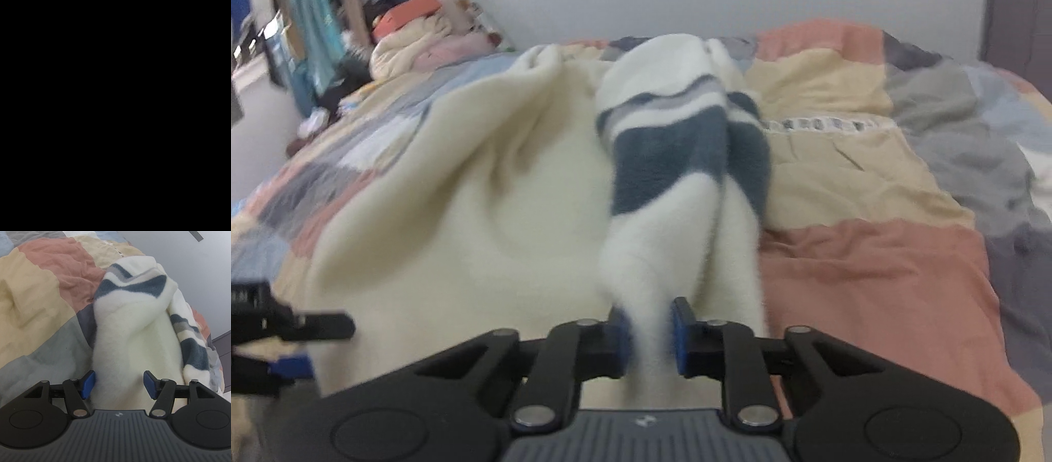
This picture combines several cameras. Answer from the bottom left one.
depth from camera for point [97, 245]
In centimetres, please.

37.6

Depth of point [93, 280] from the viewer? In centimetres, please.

28.8

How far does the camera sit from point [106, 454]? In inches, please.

1.4

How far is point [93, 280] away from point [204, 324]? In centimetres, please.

70.9

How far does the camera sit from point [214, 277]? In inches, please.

42.4

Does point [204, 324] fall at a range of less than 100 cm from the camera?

Yes

